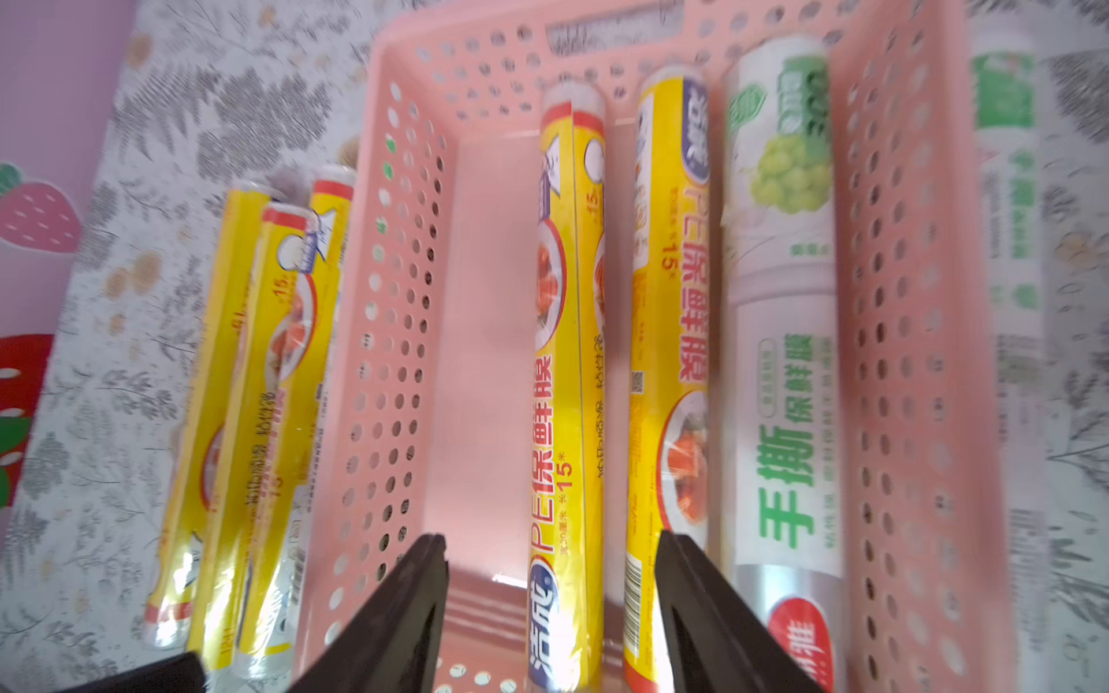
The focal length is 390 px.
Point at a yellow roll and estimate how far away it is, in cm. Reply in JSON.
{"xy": [563, 419], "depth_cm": 19.9}
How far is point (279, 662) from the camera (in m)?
0.24
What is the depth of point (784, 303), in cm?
17.4
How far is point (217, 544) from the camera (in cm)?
25.4
